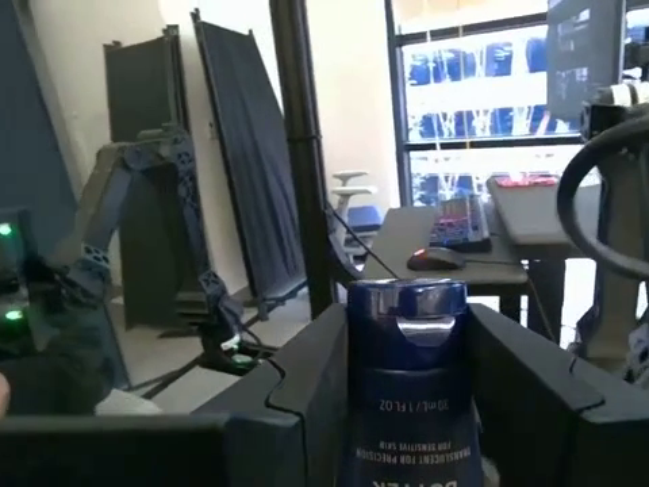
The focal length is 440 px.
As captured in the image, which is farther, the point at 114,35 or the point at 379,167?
the point at 379,167

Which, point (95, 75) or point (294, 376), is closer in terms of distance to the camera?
point (294, 376)

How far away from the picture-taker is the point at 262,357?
79.2cm

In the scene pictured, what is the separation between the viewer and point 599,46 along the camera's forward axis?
770 mm

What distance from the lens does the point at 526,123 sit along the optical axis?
3.044 metres

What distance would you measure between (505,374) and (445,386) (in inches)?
0.83

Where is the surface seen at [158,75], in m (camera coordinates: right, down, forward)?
(-0.923, -0.948, 2.562)

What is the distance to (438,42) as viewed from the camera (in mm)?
3178

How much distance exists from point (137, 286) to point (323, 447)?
3023 mm

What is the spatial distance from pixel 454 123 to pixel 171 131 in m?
2.991

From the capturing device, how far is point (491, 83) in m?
3.085

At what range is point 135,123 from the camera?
2.692 metres

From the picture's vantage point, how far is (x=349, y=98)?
3.349 metres

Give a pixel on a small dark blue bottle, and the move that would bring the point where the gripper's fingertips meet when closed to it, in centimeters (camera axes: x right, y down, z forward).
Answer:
[403, 372], offset (-0.5, 1.0, -1.2)

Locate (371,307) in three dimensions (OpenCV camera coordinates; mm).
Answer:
(11, 15, 100)

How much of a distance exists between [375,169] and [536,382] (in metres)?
3.497

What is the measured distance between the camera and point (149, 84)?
8.537 feet

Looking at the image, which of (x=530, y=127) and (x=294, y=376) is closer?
(x=294, y=376)
